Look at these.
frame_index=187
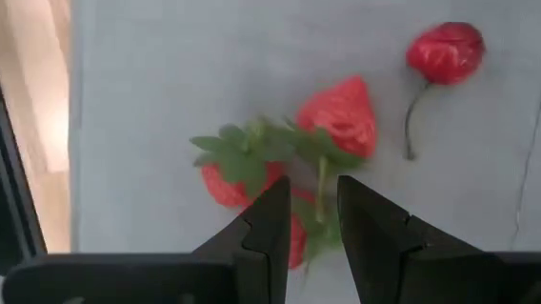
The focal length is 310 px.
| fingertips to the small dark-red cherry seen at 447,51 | 64 mm |
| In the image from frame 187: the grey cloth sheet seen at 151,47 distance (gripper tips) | 108 mm |
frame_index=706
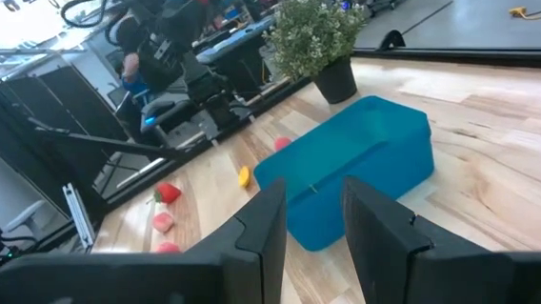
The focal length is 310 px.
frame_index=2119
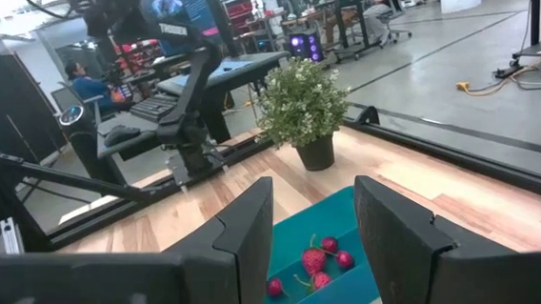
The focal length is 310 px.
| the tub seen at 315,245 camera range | 432 mm |
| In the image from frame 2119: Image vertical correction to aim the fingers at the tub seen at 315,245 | down |
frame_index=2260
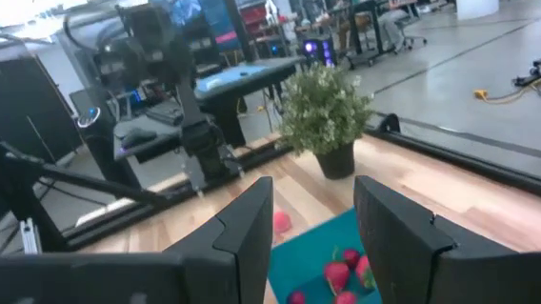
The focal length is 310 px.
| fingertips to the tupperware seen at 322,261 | 39 mm right, 247 mm down and 230 mm forward |
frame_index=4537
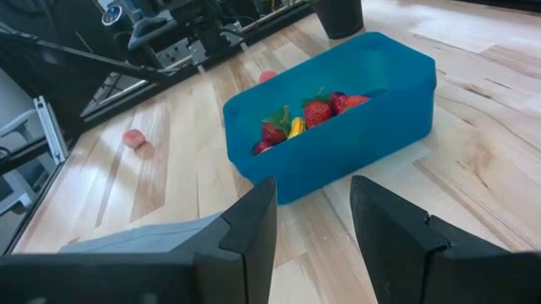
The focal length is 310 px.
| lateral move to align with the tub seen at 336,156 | 34 mm right |
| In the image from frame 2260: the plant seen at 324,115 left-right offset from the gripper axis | 55 mm right |
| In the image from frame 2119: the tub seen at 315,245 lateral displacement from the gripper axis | 31 mm right |
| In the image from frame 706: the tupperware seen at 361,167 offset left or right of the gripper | 63 mm right |
